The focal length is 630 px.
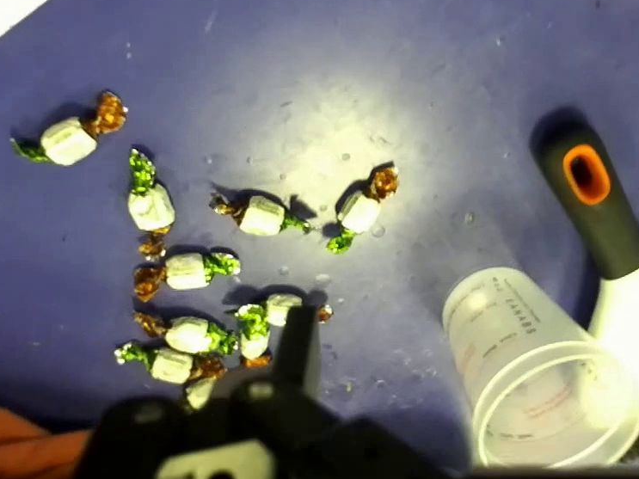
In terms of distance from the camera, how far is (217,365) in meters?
0.406

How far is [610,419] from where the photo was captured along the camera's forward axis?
1.161ft

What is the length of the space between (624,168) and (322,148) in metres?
0.189

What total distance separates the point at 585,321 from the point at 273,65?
274 mm

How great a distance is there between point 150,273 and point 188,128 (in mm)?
89

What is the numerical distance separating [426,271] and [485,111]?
105 millimetres

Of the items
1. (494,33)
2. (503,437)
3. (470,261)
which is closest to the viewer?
(494,33)

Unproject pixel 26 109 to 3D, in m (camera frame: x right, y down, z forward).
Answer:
(-0.145, -0.065, 0.329)

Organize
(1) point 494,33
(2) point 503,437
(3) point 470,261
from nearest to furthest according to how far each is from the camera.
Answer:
(1) point 494,33 → (2) point 503,437 → (3) point 470,261

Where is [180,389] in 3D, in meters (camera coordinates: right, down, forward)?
(-0.090, 0.098, 0.416)

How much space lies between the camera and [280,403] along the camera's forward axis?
0.366 feet

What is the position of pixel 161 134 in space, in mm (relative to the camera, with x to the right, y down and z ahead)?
(-83, -55, 341)

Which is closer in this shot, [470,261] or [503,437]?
[503,437]

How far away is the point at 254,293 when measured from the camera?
390 millimetres

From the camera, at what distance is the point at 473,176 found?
1.212 feet

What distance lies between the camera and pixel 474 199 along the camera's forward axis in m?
0.376

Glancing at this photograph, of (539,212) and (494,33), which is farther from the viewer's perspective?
(539,212)

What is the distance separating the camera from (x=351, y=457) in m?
0.089

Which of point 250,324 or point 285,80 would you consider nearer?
point 285,80

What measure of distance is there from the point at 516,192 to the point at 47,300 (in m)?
0.284

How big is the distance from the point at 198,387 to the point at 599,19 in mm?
322

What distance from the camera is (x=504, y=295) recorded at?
36.5 cm

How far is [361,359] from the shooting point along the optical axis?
0.422 metres
